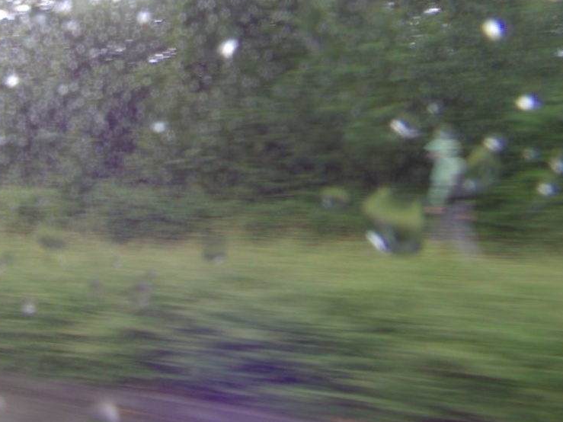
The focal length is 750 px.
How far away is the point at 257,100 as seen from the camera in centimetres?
1291

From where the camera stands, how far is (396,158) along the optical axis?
11698mm

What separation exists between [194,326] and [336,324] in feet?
3.25

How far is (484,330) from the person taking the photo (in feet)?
15.2

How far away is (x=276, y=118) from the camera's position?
11784mm

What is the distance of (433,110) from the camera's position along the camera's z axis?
12.0m

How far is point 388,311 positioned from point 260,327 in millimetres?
833

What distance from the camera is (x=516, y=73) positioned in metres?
11.2

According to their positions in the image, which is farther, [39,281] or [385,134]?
[385,134]

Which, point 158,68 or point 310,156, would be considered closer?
point 310,156

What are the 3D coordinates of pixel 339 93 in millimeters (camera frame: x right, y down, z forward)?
(826, -1701, 11668)

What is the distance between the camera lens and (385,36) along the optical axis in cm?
1166

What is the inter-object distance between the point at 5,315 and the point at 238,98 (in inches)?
326

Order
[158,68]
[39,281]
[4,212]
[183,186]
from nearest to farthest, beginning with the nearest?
[39,281] → [183,186] → [4,212] → [158,68]

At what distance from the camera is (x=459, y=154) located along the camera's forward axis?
10.0 meters

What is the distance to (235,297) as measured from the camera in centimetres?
513

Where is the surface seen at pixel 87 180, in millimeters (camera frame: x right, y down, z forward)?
(-3819, -573, 14402)

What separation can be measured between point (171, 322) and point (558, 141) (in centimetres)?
683

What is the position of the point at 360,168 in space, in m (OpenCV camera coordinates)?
(1.16, -0.62, 12.00)

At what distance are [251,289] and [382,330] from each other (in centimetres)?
104

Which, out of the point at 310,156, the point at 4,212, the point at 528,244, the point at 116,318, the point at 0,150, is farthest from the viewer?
the point at 0,150

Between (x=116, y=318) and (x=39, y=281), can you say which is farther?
(x=39, y=281)

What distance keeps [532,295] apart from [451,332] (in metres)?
0.78
